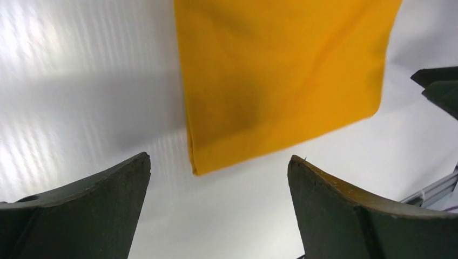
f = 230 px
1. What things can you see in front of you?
I can see an orange-yellow cloth on a pale, shiny surface, my two dark gripper fingers, a black object at the right edge, and some unclear items in the bottom right corner.
2. How far apart sideways are the gripper tips and the spot at pixel 281,69, and in what direction?
Estimate: 52 mm to the right.
3. Tell me whether the jaws would still fall short of the spot at pixel 281,69 once pushed 50 mm along their axis. (Y/N)
Y
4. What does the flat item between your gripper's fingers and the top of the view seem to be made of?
It seems to be made of fabric.
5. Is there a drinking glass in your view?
No, there is no drinking glass in view.
